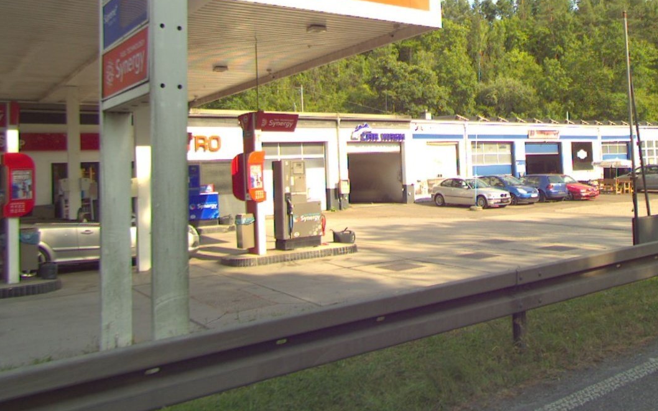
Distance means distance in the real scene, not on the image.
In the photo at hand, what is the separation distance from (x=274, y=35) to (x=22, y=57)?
6348 millimetres

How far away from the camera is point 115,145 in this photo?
22.7 feet

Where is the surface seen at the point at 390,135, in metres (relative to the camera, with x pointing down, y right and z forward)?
(-3.34, 3.10, 30.61)

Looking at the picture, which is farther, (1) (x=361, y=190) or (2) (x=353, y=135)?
(1) (x=361, y=190)

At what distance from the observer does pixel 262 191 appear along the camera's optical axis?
1376cm

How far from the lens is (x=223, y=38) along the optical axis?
13.9 metres

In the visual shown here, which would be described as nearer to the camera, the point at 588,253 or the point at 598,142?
the point at 588,253

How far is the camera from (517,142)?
118 ft

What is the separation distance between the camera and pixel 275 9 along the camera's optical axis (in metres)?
11.7

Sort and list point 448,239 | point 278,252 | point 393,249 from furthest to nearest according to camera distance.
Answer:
point 448,239
point 393,249
point 278,252

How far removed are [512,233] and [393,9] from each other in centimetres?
834

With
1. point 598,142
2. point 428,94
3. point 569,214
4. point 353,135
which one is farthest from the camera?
point 428,94

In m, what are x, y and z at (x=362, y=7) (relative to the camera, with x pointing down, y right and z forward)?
(-3.62, 0.64, 11.47)

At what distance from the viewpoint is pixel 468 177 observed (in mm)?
29193

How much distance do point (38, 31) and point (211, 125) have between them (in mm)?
13097

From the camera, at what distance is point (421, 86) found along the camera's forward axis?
246ft

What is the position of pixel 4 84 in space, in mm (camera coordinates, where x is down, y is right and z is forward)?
(-3533, -9576, 19596)

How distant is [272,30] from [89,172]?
17026 millimetres

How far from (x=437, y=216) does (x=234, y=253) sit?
41.2ft

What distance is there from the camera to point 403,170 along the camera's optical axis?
104 feet

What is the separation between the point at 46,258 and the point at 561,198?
25780 mm

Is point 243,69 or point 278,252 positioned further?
point 243,69

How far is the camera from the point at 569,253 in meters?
12.9
